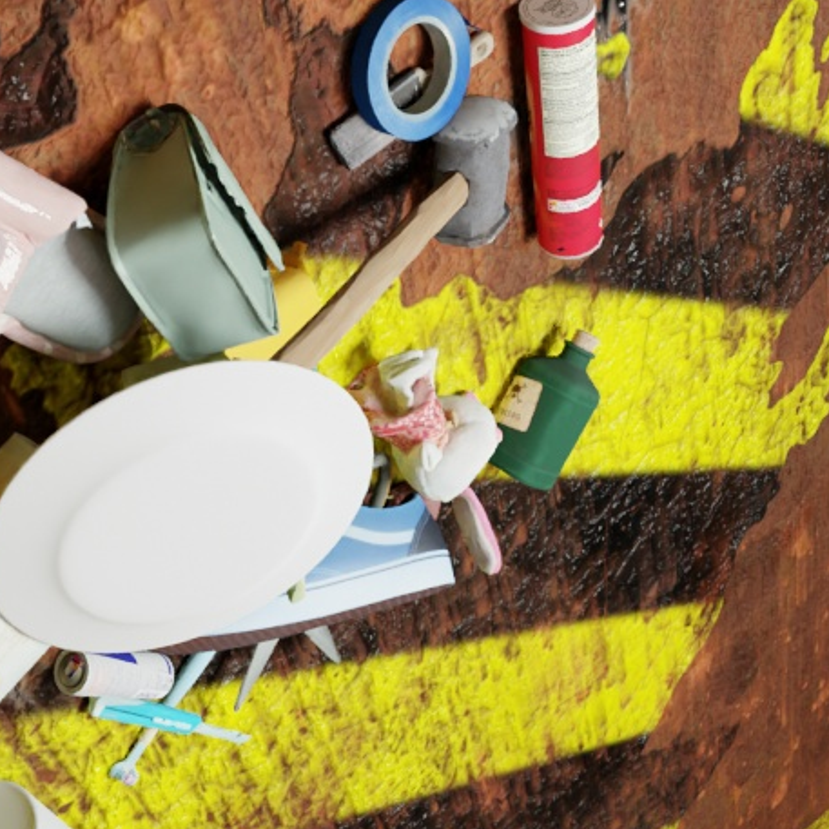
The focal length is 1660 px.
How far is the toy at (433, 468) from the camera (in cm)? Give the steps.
Edge pixels: (349, 387), (501, 561)
Physical span across the view ≈ 17.3 cm
Span in the image = √((501 − 349)² + (561 − 387)²) = 231 px
Depth = focal length × physical span ÷ span in the image = 1660 × 17.3 ÷ 231 = 124.3 cm
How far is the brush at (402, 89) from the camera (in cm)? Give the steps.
Edge pixels: (337, 155), (491, 32)
Physical span across the view ≈ 13.1 cm
Span in the image = √((491 − 337)² + (155 − 32)²) = 197 px
Depth = focal length × physical span ÷ span in the image = 1660 × 13.1 ÷ 197 = 110.4 cm
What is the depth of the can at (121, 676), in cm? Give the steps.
Edge pixels: (53, 676), (174, 676)
Physical span across the view ≈ 8.4 cm
Span in the image = 174 − 53 = 121 px
Depth = focal length × physical span ÷ span in the image = 1660 × 8.4 ÷ 121 = 115.2 cm
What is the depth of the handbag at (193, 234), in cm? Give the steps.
Edge pixels: (132, 119), (267, 337)
Physical span across the view ≈ 14.8 cm
Span in the image = √((267 − 132)² + (337 − 119)²) = 256 px
Depth = focal length × physical span ÷ span in the image = 1660 × 14.8 ÷ 256 = 96.0 cm
